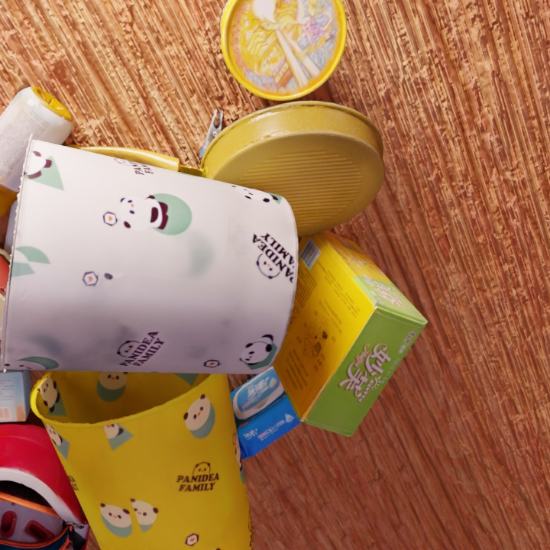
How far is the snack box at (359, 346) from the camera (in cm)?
80.2
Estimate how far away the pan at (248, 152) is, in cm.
76.7
